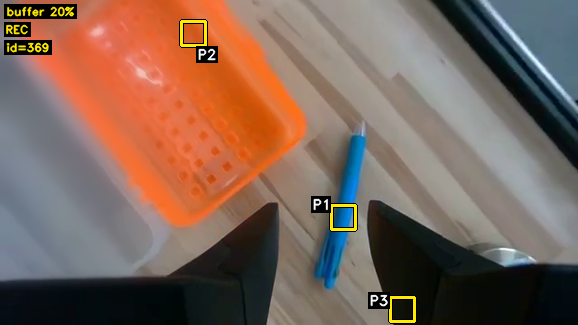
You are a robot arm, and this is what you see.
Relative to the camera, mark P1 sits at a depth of 245 mm.
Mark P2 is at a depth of 255 mm.
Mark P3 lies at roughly 77 mm from the camera.
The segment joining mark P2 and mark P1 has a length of 205 mm.
